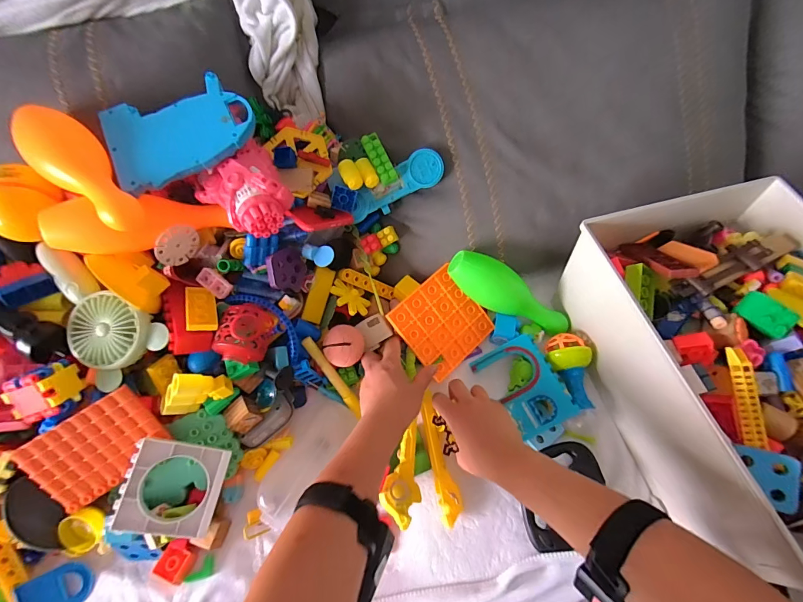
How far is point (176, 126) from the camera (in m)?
0.399
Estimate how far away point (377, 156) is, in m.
0.514
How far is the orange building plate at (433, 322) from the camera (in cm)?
55.6
